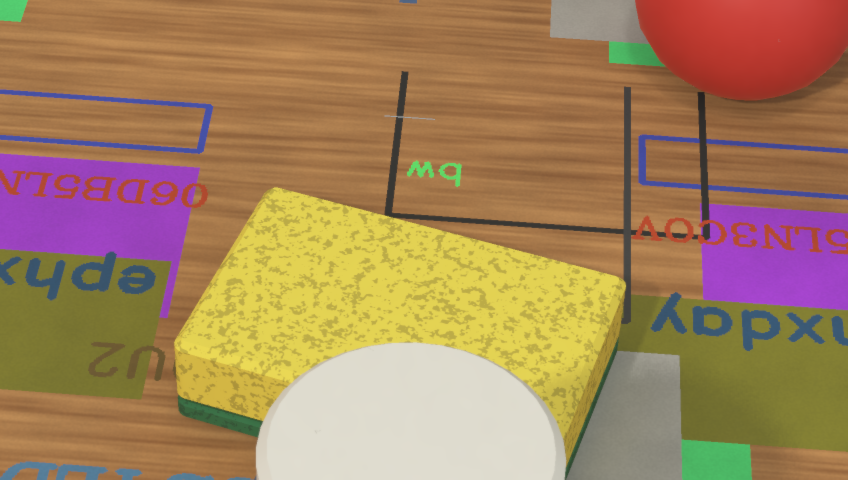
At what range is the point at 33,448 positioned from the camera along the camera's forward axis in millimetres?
566

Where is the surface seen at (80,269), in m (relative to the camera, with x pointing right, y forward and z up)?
(-0.096, 0.615, -0.008)

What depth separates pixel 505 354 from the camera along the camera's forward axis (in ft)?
1.832

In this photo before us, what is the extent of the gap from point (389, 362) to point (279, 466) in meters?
0.033

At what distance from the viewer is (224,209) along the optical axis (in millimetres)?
635

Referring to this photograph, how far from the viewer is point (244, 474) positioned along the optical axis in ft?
1.845

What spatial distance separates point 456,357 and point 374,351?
0.015m

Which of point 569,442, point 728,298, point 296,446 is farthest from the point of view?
point 728,298

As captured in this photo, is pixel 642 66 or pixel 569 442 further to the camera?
pixel 642 66

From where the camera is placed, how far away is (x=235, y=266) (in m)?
0.579

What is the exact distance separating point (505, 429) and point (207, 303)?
183 mm

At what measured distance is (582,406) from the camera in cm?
55.8

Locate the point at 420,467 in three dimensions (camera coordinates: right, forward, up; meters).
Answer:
(-0.001, 0.393, -0.041)

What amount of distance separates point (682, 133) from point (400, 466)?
0.295 metres

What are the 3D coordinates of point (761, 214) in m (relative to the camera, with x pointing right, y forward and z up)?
(0.098, 0.641, 0.007)

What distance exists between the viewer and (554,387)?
1.807 feet

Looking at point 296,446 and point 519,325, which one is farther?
point 519,325

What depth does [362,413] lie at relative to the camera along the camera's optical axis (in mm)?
402

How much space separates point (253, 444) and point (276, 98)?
14.1 centimetres

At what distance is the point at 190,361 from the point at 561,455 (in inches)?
7.17

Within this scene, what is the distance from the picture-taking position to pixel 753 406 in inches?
23.05

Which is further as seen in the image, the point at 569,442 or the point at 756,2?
the point at 756,2

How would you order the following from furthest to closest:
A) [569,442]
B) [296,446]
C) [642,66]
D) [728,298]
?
[642,66]
[728,298]
[569,442]
[296,446]
